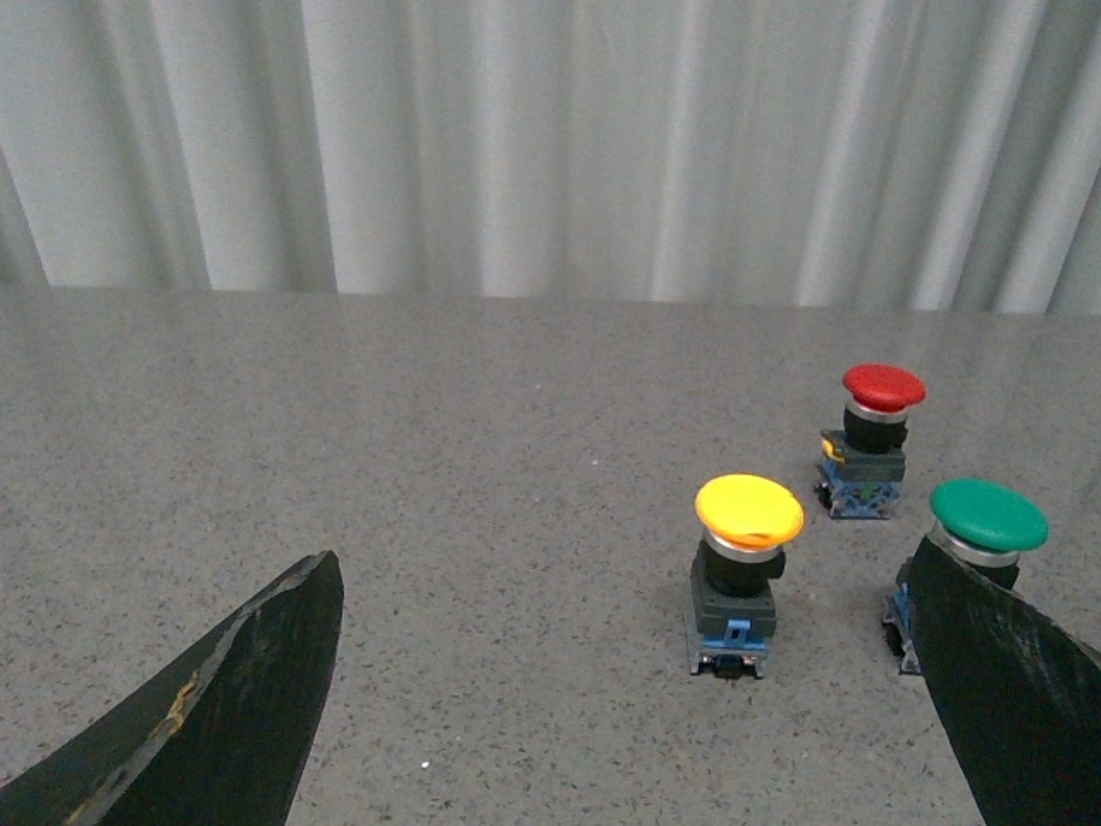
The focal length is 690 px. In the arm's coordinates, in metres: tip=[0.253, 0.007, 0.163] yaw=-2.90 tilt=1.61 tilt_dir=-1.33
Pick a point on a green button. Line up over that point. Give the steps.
Green button: pixel (983, 544)
Going straight down, the gripper lands: below the picture
Gap right in the picture ≈ 0.143 m
Gap up in the picture ≈ 0.110 m
Picture right, in the arm's axes = (cos(yaw), sin(yaw)) = (cos(-2.90), sin(-2.90)) = (-0.971, -0.239)
Picture up, in the arm's axes = (-sin(yaw), cos(yaw)) = (0.239, -0.971)
Move = gap right × picture right + gap up × picture up = 0.143 × (-0.971, -0.239) + 0.110 × (0.239, -0.971) = (-0.113, -0.141) m
Goal = tip + move = (0.253, 0.007) + (-0.113, -0.141) = (0.140, -0.134) m
Distance to move = √((-0.113)² + (-0.141)²) = 0.181 m
Lined up before the move (within 0.02 m)? 0.181 ≥ 0.02, so no
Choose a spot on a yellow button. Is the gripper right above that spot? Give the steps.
Yellow button: pixel (742, 570)
Going straight down, the gripper lands: below the picture
Gap right in the picture ≈ 0.062 m
Gap up in the picture ≈ 0.115 m
Picture right, in the arm's axes = (cos(yaw), sin(yaw)) = (cos(-2.90), sin(-2.90)) = (-0.971, -0.239)
Picture up, in the arm's axes = (-sin(yaw), cos(yaw)) = (0.239, -0.971)
Move = gap right × picture right + gap up × picture up = 0.062 × (-0.971, -0.239) + 0.115 × (0.239, -0.971) = (-0.033, -0.126) m
Goal = tip + move = (0.253, 0.007) + (-0.033, -0.126) = (0.220, -0.119) m
Distance to move = √((-0.033)² + (-0.126)²) = 0.130 m
Lined up (within 0.02 m)? 0.130 ≥ 0.02, so no
